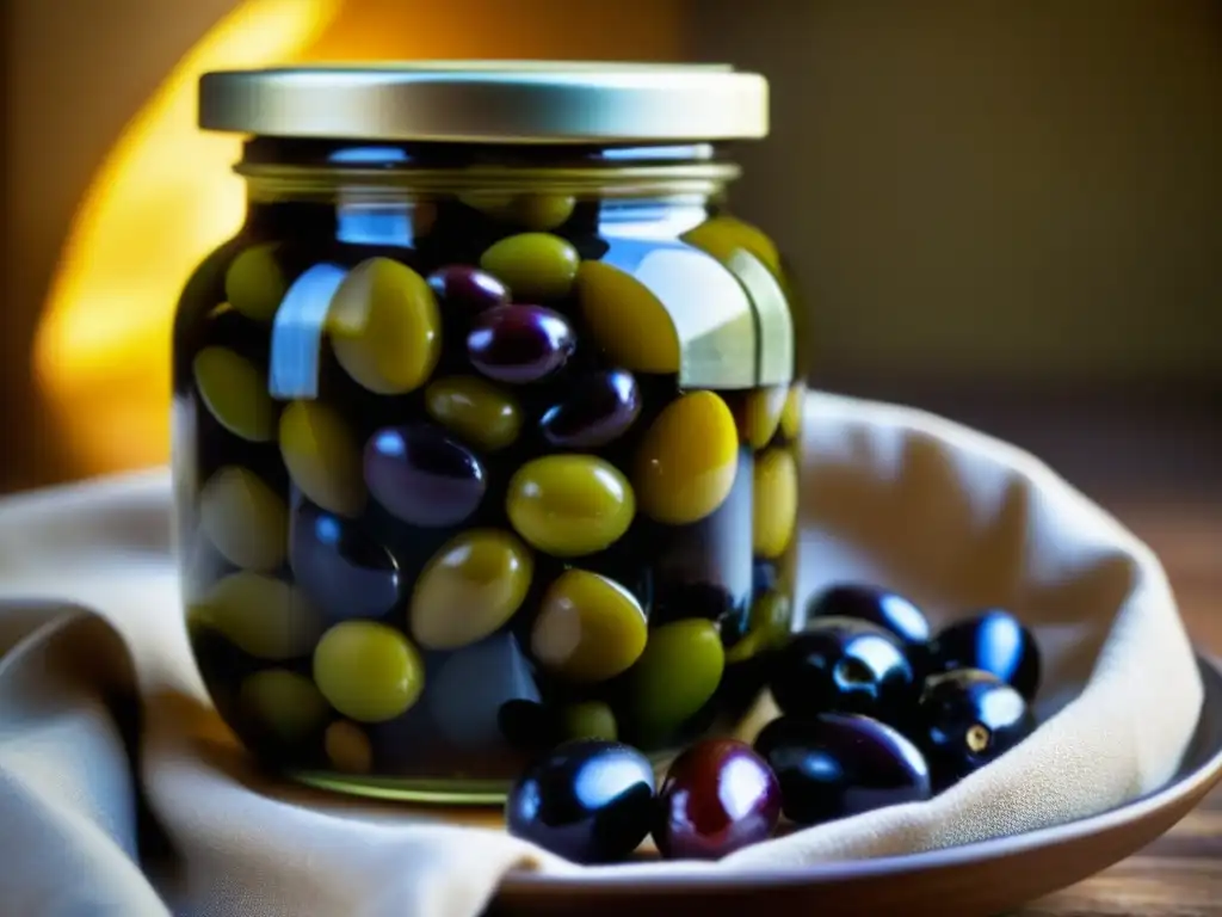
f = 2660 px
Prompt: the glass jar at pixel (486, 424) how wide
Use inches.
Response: about 3.6 in

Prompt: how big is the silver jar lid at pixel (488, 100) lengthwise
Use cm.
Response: about 8.1 cm

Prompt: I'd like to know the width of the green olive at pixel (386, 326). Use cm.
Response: about 1.6 cm

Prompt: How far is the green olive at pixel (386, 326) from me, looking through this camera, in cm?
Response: about 37.4 cm

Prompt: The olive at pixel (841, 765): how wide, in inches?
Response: about 0.6 in

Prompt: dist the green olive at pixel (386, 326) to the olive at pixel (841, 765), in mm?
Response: about 90 mm

